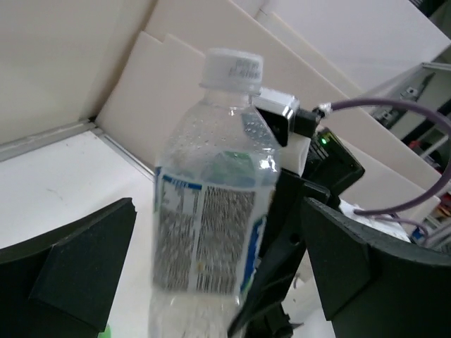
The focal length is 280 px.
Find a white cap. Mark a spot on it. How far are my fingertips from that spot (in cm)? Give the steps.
Where the fingertips would meet: pixel (216, 203), depth ~ 14.9 cm
White cap: pixel (230, 70), depth ~ 12.9 cm
Ahead = object depth - fingertip depth = 12.9 - 14.9 = -2.0 cm
Right of the fingertips ~ 0.7 cm
Down from the fingertips ~ -6.4 cm
Distance = sqrt(ahead**2 + right**2 + down**2) = sqrt((-2.0)**2 + 0.7**2 + (-6.4)**2) = 6.7 cm
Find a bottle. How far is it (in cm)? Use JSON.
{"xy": [216, 170], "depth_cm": 13.1}
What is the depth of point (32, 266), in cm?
7.3
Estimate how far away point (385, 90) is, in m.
1.77
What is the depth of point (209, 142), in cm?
13.4
